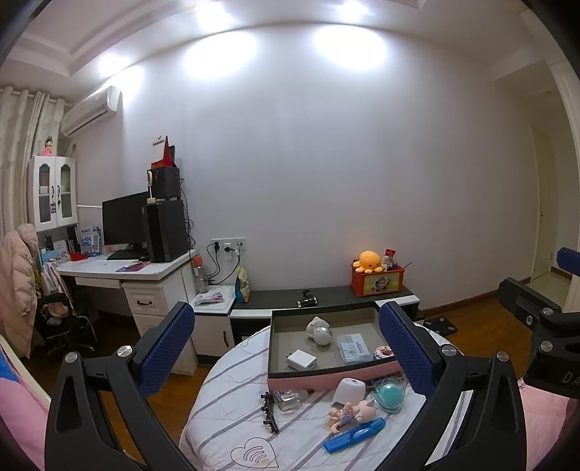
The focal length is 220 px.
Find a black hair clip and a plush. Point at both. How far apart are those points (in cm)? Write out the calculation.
Black hair clip: at (268, 399), depth ≈ 32.2 cm
Plush: at (367, 263), depth ≈ 133.6 cm
Offset across the image ≈ 56.4 cm
Depth offset = 133.6 - 32.2 = 101.4 cm
Straight-line distance = √(offset across the image² + depth offset²) = √(56.4² + 101.4²) = 116.0 cm
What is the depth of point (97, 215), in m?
1.553
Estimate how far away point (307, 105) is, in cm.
135.6
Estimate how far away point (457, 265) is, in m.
1.528
